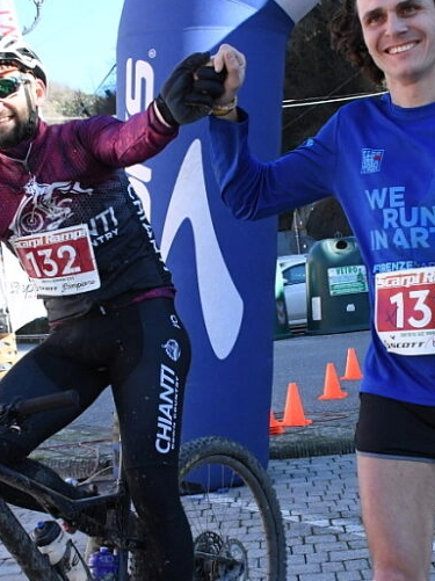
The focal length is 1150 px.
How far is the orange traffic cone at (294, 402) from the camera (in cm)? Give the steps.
Opposite edges: (288, 383), (305, 426)
Real size ≈ 37.1 cm
Size in pixels = √((305 − 288)² + (426 − 383)²) = 46 px
Depth = focal length × real size / size in pixels = 1150 × 37.1 / 46 = 927.5 cm
